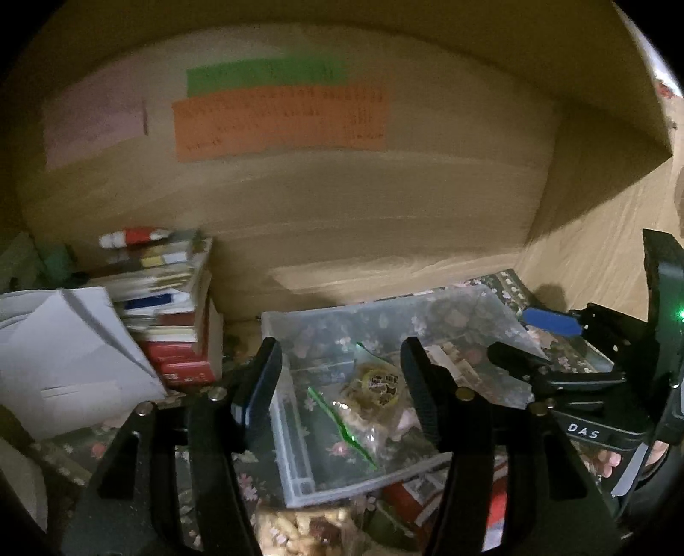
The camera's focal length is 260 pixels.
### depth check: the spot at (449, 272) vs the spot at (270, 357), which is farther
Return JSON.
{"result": "spot at (449, 272)"}

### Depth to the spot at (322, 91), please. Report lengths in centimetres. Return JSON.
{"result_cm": 19.2}

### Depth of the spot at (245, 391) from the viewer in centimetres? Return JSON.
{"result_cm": 7.7}

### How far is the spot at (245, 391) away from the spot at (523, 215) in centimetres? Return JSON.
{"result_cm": 45.8}

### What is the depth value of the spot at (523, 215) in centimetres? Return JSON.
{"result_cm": 35.7}

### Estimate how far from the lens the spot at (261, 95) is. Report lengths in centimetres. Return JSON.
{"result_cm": 18.0}

